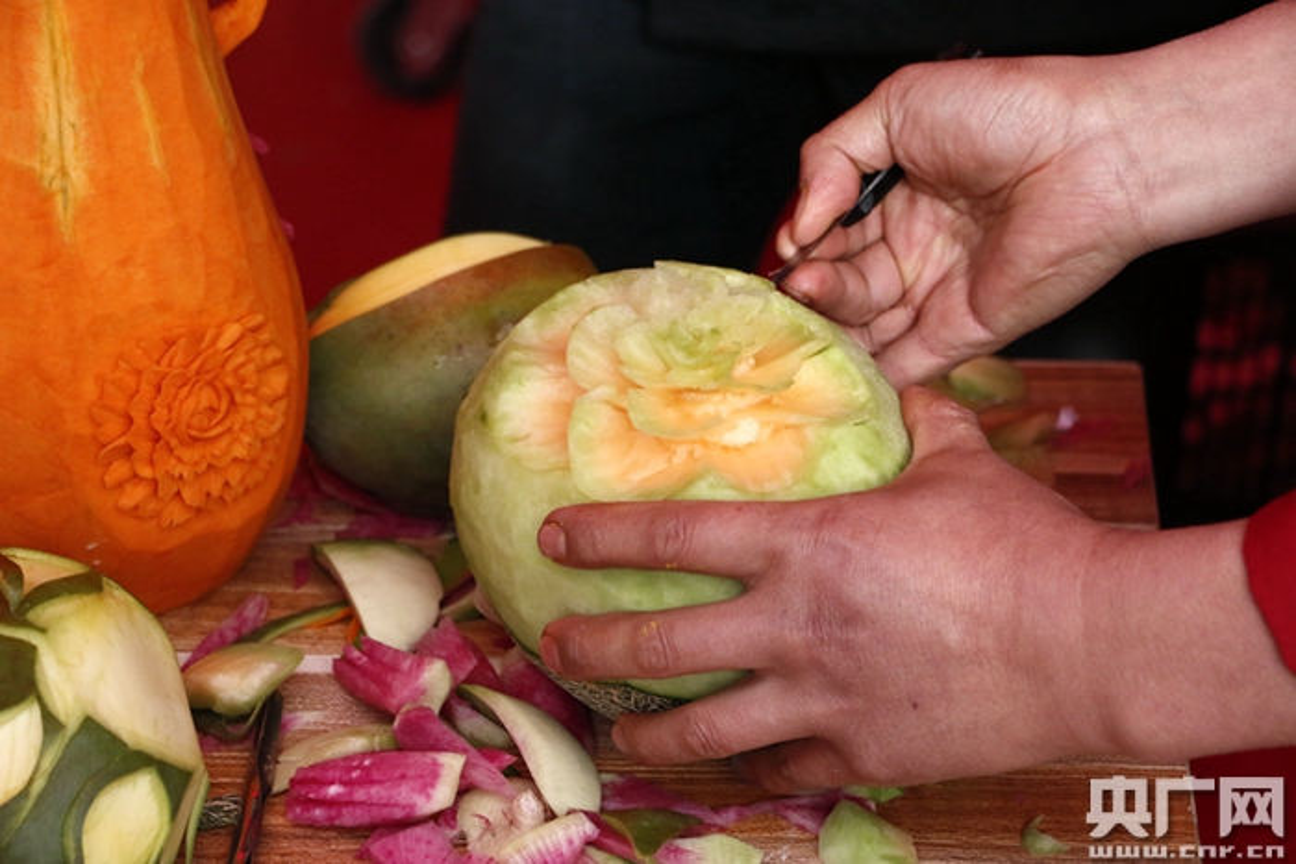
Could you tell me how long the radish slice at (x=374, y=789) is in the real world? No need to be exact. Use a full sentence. The physical length of the radish slice at (x=374, y=789) comes to roughly 2in.
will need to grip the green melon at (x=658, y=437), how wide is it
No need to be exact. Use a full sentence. To fit around the green melon at (x=658, y=437), the fingers should spread 5in.
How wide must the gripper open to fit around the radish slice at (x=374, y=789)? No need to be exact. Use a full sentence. Width-wise, the radish slice at (x=374, y=789) comes in at 1in.
